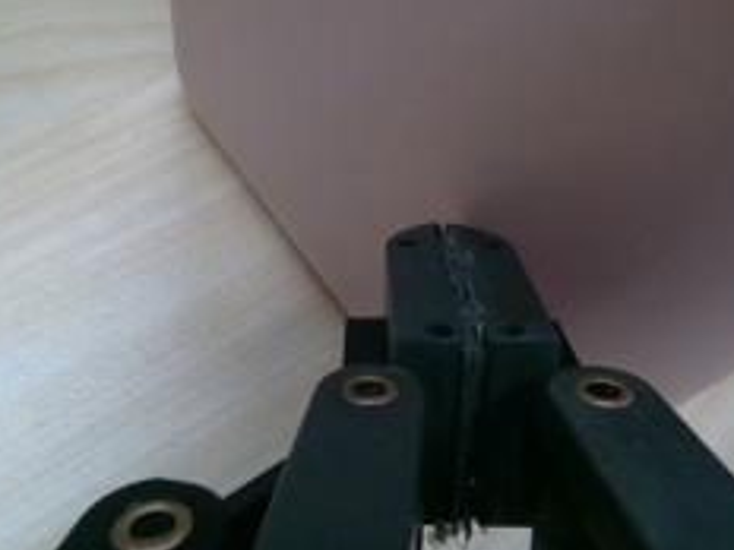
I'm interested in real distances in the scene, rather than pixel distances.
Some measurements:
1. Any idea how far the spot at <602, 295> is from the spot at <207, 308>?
100 mm
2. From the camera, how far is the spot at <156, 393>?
149 mm
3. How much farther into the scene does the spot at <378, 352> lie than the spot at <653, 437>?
26 mm
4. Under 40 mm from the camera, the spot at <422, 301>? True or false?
false
